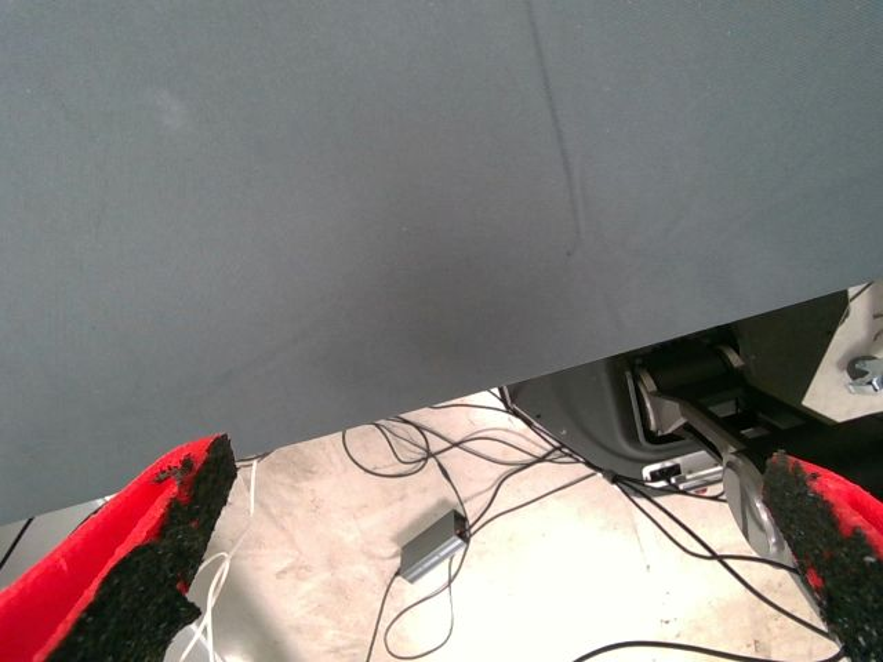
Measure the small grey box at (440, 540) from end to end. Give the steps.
True span ≈ 26.0 cm
Opposite edges: (399, 570), (465, 522)
Span in pixels = √((465 - 399)² + (570 - 522)²) = 82 px
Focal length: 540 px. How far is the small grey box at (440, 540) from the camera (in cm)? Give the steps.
Depth = focal length × true span / span in pixels = 540 × 26.0 / 82 = 171.2 cm
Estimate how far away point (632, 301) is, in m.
0.305
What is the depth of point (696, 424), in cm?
83.4
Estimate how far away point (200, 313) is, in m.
0.297
